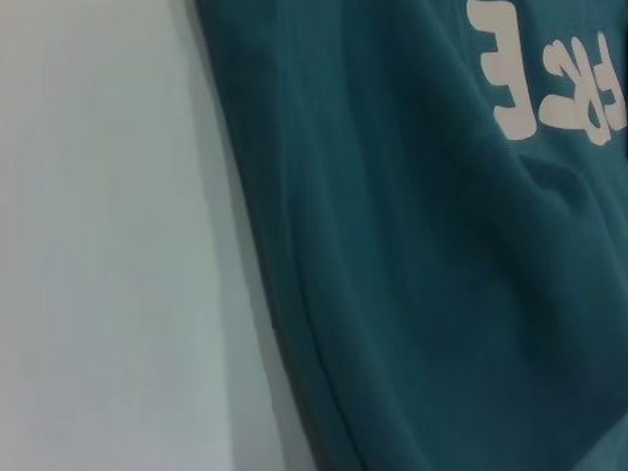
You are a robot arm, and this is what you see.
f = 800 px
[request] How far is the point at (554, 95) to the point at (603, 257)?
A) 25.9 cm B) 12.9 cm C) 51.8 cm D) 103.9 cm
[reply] B)
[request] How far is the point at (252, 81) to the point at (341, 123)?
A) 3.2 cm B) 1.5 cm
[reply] A)
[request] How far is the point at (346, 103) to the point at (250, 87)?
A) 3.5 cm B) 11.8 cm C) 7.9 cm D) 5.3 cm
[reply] A)
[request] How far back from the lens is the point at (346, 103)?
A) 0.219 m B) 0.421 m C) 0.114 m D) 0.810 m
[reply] A)
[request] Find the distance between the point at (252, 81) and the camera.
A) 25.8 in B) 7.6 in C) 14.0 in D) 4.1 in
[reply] B)
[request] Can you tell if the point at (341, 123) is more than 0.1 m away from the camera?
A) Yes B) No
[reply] A)
